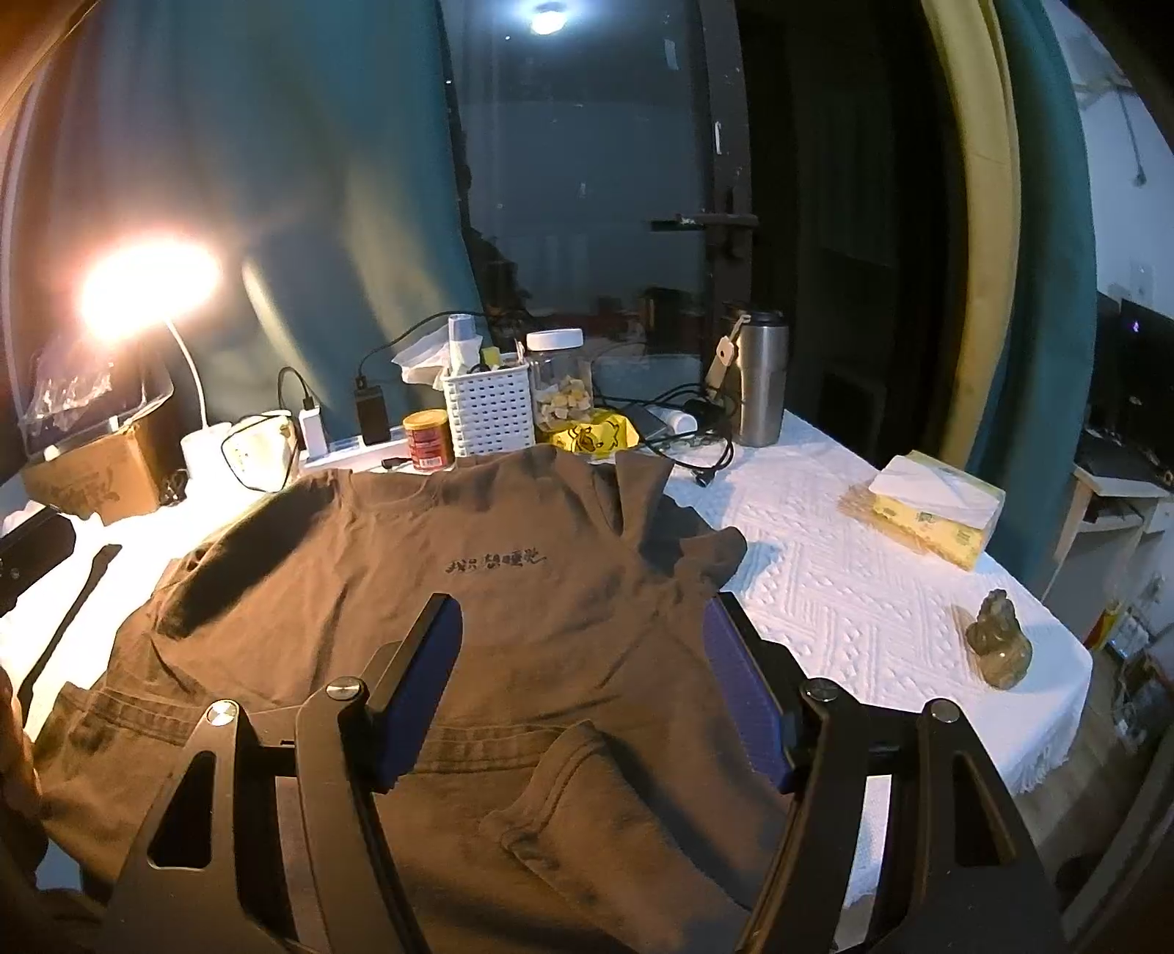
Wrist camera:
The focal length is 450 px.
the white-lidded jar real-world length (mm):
112
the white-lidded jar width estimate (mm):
69
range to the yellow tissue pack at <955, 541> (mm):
284
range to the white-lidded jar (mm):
499
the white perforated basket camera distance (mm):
494
